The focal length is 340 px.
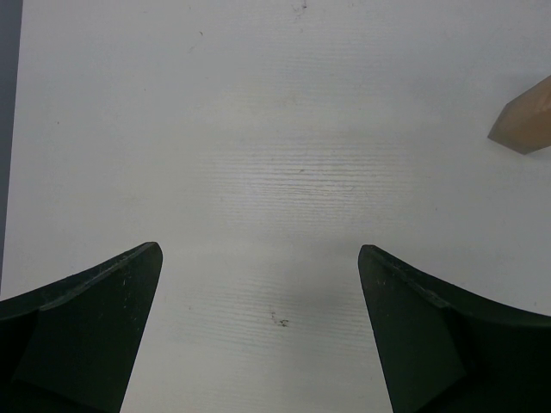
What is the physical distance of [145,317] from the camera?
133mm

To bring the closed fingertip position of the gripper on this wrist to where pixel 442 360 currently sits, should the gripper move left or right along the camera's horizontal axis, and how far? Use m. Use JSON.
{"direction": "right", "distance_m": 0.045}

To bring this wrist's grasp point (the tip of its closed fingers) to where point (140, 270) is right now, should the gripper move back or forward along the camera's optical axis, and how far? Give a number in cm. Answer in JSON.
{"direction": "back", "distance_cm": 2.1}

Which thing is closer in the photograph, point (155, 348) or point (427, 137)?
point (427, 137)

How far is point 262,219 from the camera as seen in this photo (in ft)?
0.95

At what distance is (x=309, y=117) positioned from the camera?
0.942ft

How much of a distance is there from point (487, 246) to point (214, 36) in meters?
0.29

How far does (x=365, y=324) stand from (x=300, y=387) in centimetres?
7.7

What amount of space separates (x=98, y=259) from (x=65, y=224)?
4.9 cm

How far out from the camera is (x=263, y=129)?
293 millimetres

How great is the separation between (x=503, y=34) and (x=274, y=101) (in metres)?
0.19

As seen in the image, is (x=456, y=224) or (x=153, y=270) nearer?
(x=153, y=270)

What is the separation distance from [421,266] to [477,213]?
0.06 m

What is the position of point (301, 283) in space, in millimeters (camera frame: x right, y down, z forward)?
(25, 60, 284)

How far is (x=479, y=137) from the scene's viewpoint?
264 mm

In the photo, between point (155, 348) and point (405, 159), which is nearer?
point (405, 159)

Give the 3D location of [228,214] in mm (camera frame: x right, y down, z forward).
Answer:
(-38, 2, 296)

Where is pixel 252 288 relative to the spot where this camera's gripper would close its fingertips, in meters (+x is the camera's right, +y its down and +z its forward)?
(-0.011, 0.049, 0.141)

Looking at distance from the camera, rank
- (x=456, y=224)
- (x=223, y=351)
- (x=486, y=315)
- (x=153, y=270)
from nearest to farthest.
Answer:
(x=486, y=315) → (x=153, y=270) → (x=456, y=224) → (x=223, y=351)

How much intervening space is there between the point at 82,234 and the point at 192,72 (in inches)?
7.28

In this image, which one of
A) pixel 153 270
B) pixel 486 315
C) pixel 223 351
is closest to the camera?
pixel 486 315

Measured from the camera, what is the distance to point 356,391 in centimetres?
27.4

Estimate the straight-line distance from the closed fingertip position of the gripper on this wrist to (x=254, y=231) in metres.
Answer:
0.14

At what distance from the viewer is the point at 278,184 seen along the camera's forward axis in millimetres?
289

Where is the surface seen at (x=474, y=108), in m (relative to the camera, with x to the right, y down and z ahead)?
(0.162, -0.082, 0.265)

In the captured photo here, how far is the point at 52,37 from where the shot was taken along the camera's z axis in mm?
333

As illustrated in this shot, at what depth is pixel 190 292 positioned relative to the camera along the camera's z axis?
0.30 meters
